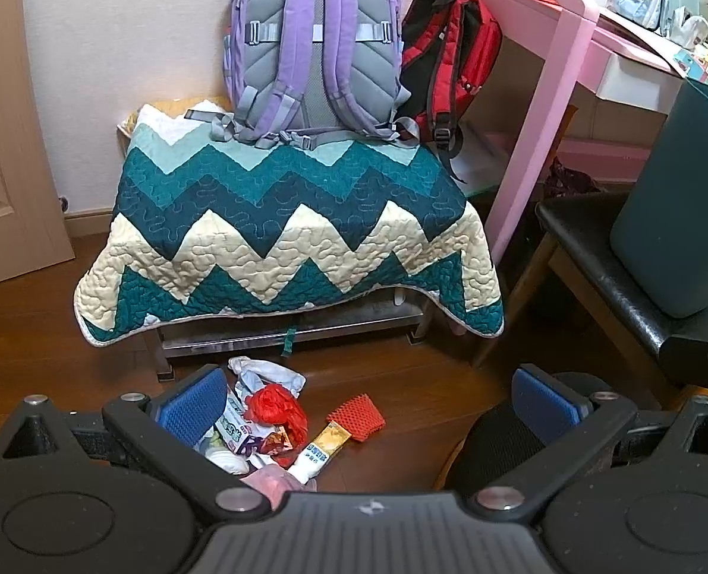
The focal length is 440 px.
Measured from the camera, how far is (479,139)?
1101mm

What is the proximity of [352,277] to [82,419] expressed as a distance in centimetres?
64.8

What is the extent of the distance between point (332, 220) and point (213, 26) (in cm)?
53.3

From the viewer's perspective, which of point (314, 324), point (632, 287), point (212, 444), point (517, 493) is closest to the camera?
point (517, 493)

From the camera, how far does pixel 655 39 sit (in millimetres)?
515

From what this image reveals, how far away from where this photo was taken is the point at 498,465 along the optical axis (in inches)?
13.76

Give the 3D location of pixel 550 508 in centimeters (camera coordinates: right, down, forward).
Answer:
(2.9, 3.3, 5.6)

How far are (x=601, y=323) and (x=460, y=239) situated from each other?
278mm

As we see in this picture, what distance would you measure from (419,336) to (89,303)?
2.174 ft

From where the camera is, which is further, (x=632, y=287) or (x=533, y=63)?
(x=533, y=63)

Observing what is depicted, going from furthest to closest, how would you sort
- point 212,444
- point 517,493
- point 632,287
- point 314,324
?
point 314,324
point 212,444
point 632,287
point 517,493

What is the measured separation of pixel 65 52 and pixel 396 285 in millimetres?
861

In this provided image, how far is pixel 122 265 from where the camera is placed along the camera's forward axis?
57.6 centimetres

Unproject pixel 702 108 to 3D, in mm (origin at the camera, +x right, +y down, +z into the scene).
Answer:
(414, -206, 375)

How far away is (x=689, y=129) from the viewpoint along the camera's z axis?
0.41m

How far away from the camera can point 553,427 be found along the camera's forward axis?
10.3 cm

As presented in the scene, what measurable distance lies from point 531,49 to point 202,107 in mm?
653

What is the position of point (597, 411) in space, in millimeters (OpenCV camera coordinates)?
(53, 28, 86)

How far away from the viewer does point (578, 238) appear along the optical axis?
0.61 meters

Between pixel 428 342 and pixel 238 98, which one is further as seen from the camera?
pixel 428 342

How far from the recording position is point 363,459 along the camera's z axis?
0.78 meters

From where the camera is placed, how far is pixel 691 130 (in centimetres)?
40.4

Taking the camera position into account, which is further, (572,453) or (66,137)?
(66,137)
